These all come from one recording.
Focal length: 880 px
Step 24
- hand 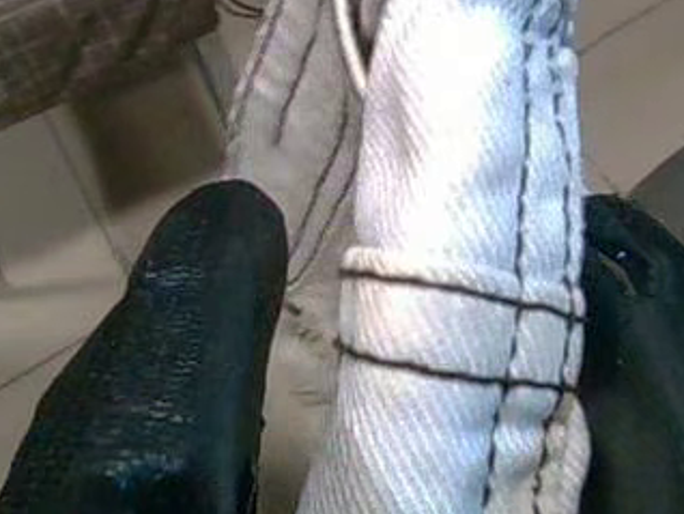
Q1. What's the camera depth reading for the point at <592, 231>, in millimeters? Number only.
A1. 81

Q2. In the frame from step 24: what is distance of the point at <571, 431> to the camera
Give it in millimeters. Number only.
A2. 74

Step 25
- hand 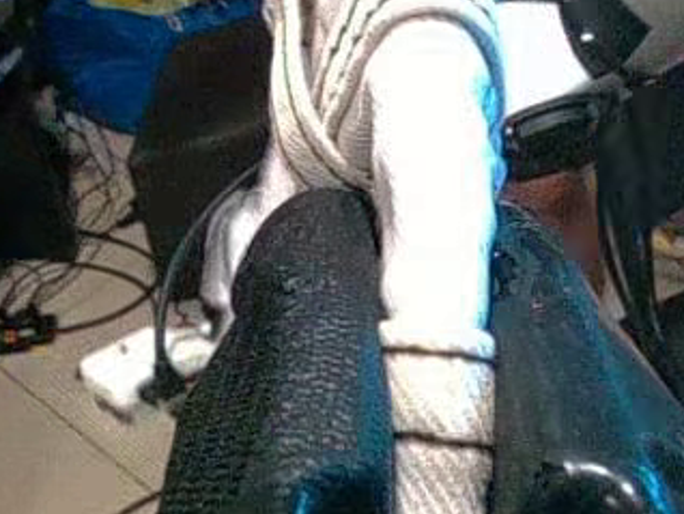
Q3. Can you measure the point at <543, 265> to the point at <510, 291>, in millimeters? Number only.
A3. 4

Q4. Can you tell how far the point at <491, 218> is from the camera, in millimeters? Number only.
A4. 78

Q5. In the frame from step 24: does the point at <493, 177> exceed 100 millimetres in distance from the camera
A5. Nope

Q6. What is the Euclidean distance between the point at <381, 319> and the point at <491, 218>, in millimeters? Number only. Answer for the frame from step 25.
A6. 15

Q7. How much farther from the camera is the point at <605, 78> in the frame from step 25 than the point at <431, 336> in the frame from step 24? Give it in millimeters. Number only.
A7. 292

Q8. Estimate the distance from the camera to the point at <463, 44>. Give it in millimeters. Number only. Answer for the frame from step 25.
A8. 82

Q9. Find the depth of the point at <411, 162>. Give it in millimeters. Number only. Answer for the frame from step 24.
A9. 77

